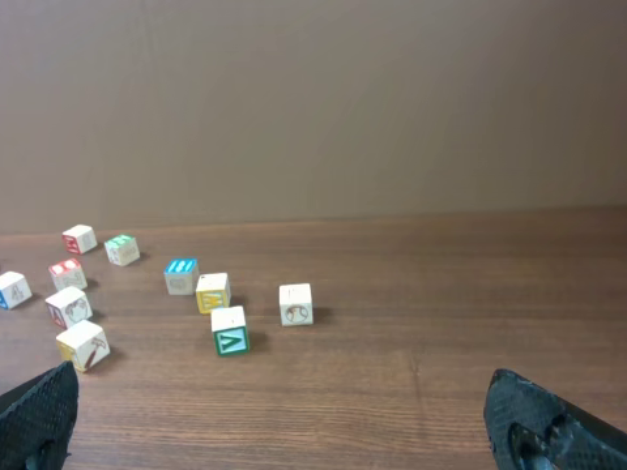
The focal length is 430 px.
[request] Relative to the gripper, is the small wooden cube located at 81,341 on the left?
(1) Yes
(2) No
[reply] 1
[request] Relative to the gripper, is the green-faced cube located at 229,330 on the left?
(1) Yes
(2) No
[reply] 1
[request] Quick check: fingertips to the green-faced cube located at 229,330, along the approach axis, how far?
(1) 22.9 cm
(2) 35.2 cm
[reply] 1
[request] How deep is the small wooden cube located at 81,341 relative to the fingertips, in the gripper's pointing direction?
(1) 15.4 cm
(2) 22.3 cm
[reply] 2
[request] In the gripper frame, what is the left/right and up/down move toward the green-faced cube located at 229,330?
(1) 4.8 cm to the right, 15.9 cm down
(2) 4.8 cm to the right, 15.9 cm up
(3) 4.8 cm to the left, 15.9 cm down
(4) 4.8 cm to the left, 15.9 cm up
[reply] 3
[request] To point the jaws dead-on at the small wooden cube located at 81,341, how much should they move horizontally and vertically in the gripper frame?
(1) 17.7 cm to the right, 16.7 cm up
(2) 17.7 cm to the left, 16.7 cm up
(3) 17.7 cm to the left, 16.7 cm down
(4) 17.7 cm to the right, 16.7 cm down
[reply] 3
